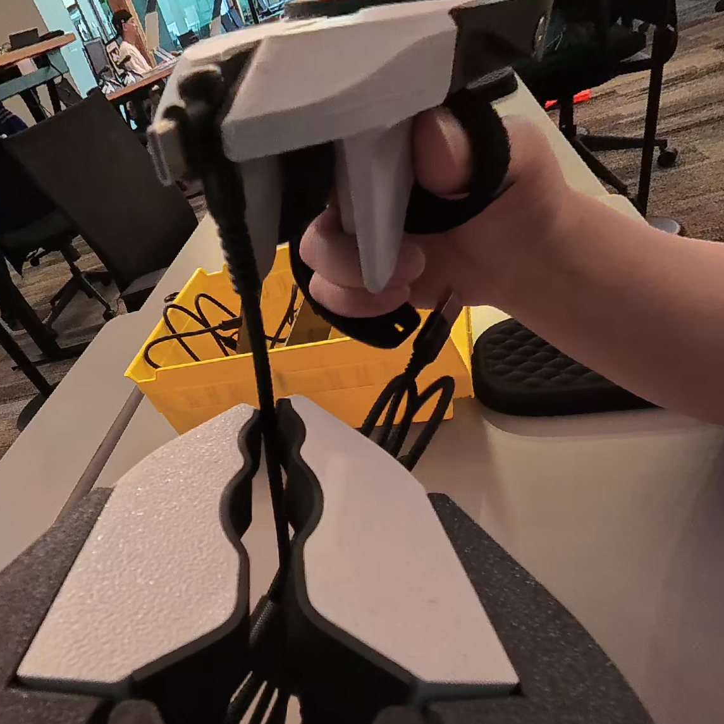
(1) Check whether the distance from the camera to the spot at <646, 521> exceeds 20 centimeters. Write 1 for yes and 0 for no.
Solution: 1
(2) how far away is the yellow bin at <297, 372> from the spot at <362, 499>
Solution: About 33.3 centimeters
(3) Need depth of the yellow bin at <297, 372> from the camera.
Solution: About 42.0 centimeters
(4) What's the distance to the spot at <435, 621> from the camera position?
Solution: About 6.9 centimeters
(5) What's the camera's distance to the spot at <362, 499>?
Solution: About 9.2 centimeters
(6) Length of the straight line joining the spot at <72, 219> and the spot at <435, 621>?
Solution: About 143.5 centimeters
